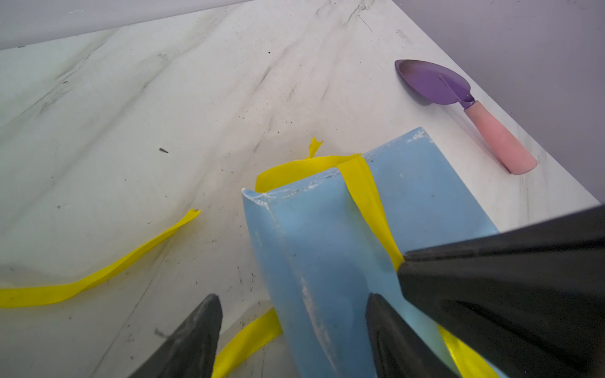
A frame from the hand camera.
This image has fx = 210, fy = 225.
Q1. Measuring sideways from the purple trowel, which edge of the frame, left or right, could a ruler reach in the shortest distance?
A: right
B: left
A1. A

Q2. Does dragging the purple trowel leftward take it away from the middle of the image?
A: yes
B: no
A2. B

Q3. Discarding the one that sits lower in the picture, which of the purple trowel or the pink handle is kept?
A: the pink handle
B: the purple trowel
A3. B

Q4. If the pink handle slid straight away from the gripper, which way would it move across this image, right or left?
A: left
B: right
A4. B

